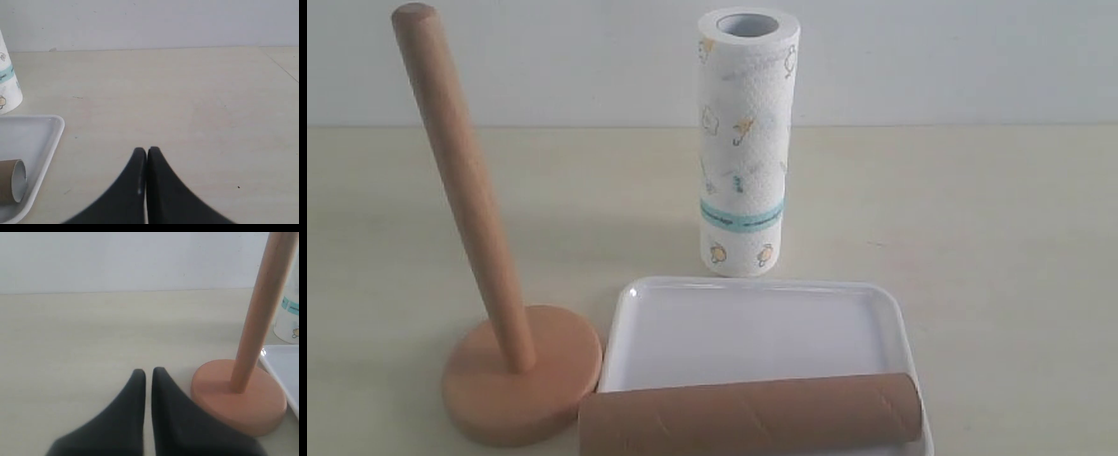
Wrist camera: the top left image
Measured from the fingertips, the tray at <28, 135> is 12.2 in away.
